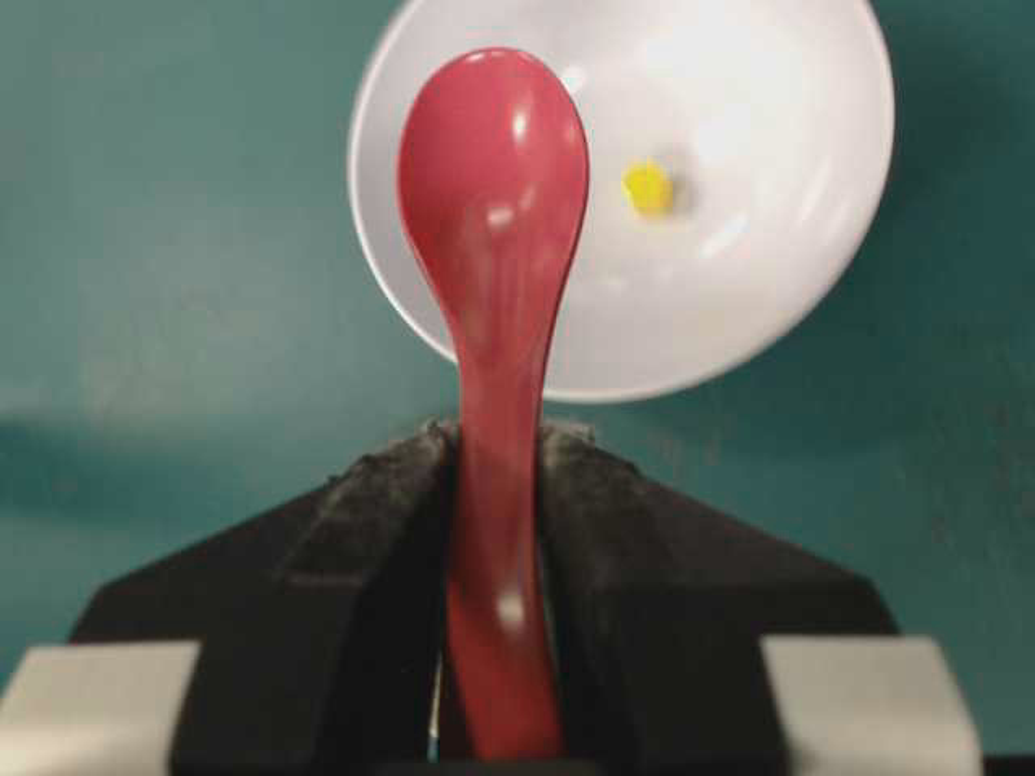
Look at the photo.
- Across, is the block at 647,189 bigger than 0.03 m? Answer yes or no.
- No.
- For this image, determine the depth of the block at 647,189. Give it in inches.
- Approximately 12.8 in.
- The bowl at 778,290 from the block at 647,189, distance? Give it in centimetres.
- Approximately 5.8 cm.
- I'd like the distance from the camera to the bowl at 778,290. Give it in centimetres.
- Approximately 29.2 cm.
